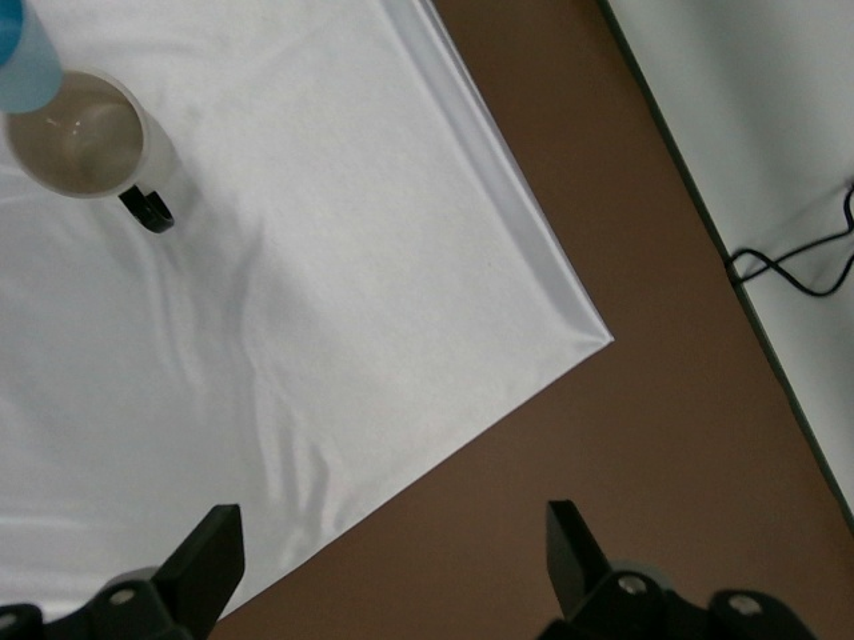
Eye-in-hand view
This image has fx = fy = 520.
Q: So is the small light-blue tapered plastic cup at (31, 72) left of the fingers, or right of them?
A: Confirmed: left.
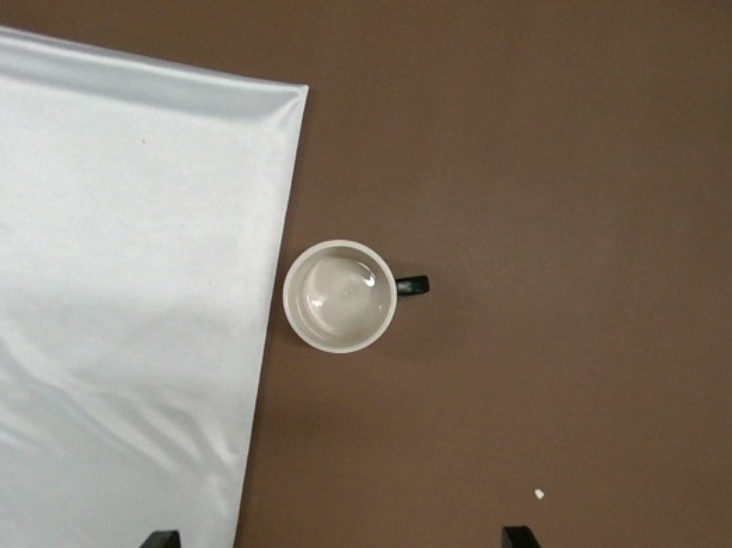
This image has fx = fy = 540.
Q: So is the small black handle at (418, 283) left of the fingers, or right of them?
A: Confirmed: right.
